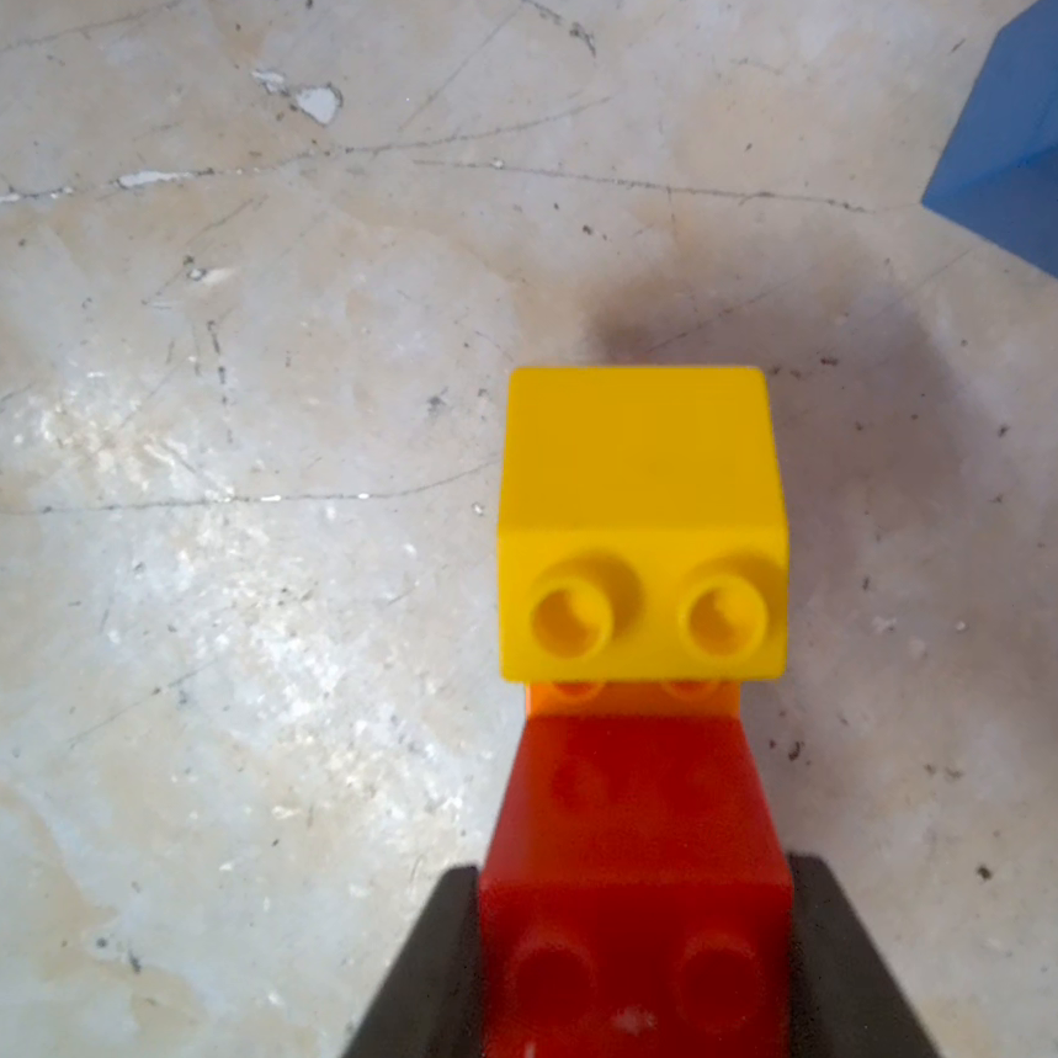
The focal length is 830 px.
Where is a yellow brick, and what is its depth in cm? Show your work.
Pixel: (646, 527)
Edge pixels: (497, 526), (784, 522)
Size in the image = √((784 - 497)² + (526 - 522)²) = 287 px
True size ≈ 3.1 cm
Depth = focal length × true size / size in the image = 830 × 3.1 / 287 = 9.0 cm
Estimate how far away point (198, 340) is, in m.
0.15
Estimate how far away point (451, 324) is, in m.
0.15
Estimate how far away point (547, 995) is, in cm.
7.7
